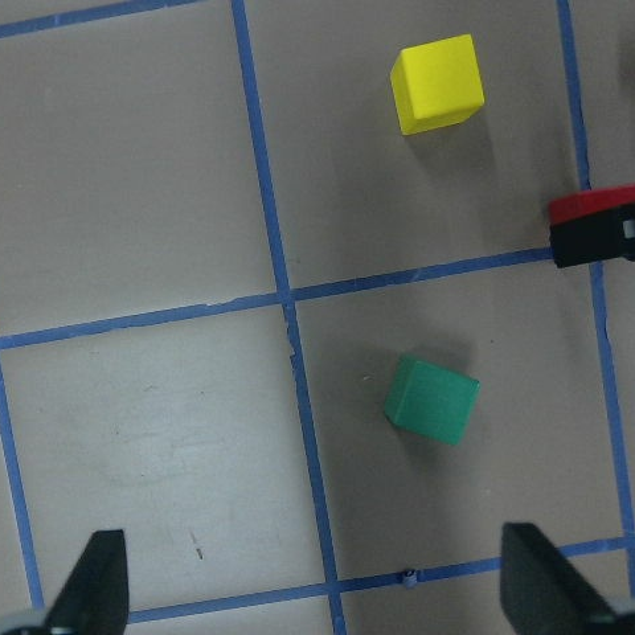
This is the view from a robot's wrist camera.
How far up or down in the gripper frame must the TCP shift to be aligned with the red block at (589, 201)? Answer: up 109 millimeters
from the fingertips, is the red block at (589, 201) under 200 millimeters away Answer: no
